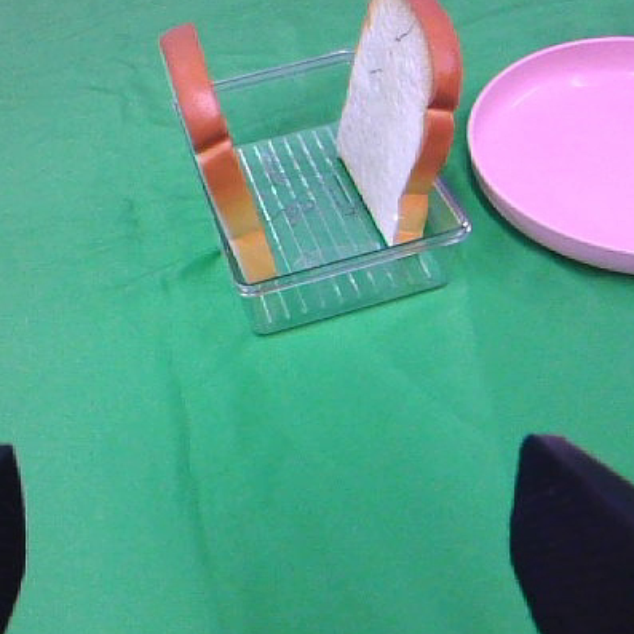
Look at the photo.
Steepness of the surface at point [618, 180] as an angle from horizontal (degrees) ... 1
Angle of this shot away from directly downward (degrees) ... 39
